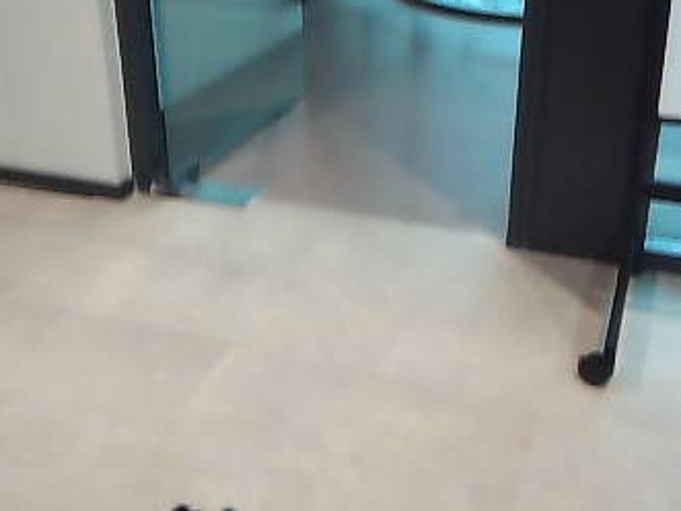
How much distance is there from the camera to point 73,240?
2.434 m

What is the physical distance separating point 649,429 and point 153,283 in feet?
3.727

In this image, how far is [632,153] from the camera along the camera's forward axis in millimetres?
2152

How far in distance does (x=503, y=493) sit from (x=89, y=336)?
3.079 feet

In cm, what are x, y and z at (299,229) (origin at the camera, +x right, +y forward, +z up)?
(-10.9, 248.0, 6.8)

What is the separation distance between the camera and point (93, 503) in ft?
5.108

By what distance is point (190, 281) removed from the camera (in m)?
2.235

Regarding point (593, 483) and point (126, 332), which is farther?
point (126, 332)

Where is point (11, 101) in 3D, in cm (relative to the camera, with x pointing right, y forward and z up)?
(-96.0, 266.7, 44.6)

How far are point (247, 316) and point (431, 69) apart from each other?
209.3 cm

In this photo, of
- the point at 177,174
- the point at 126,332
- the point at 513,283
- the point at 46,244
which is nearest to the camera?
the point at 126,332

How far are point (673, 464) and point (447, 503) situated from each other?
0.405 meters

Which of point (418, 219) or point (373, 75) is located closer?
point (418, 219)

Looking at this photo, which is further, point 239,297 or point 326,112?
point 326,112

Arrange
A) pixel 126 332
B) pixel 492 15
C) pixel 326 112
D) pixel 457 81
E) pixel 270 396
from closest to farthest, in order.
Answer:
pixel 270 396
pixel 126 332
pixel 326 112
pixel 457 81
pixel 492 15

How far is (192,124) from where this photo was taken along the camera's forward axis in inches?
108.85

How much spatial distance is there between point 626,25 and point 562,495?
102.8 centimetres

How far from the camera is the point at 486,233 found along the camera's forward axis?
2.466 meters

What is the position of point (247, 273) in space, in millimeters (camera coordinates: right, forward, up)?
(-225, 2266, -42)

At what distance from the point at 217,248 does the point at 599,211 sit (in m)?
0.947

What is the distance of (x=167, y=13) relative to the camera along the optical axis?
2522 mm

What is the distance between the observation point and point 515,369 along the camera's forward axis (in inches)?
75.01

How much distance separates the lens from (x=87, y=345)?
6.501 feet
